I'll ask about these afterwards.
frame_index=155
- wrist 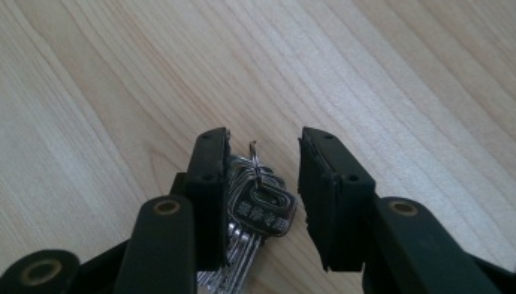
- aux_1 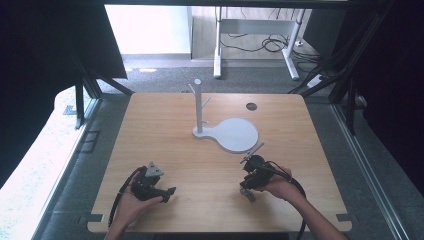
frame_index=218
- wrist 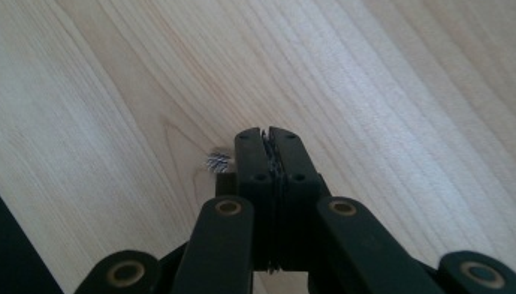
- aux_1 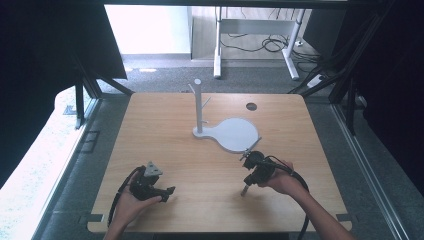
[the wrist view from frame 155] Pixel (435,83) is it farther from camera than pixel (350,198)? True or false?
true

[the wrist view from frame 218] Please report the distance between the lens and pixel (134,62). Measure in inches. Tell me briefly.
I'd say 6.3 in.

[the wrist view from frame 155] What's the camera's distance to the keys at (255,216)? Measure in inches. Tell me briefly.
5.2 in from the camera.

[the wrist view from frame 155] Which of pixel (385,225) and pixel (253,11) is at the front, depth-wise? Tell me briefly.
That's pixel (385,225).

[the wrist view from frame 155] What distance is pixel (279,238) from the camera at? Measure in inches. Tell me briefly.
5.6 in.

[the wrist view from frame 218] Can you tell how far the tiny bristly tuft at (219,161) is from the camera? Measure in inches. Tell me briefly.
I'd estimate 6.3 in.

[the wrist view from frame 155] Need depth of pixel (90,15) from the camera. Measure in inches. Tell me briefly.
I'd say 5.9 in.

